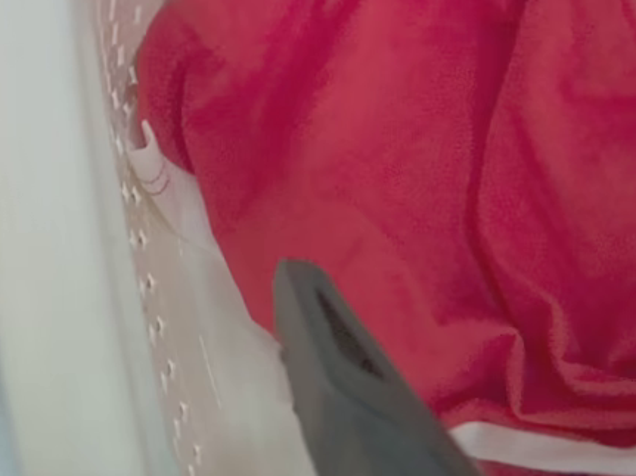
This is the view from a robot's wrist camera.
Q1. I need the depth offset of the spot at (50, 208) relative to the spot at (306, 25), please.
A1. -15.1 cm

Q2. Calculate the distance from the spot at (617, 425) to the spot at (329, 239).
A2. 8.2 cm

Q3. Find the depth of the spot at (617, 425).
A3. 19.1 cm

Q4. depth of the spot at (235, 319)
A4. 22.1 cm

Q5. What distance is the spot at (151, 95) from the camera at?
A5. 20.3 cm

